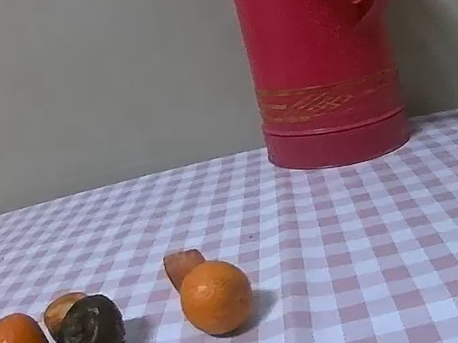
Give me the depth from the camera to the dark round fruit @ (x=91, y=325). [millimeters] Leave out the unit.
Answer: 244
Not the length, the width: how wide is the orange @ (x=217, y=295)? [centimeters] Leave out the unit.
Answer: 3.6
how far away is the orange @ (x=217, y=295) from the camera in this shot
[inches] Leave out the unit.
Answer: 9.5
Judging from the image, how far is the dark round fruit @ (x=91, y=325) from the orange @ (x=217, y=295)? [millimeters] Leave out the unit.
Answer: 70
